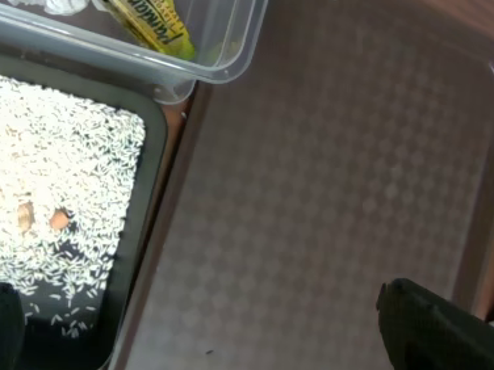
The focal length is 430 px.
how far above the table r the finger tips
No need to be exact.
roughly 22cm
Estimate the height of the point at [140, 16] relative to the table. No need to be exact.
roughly 2cm
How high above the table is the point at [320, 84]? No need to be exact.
roughly 0cm
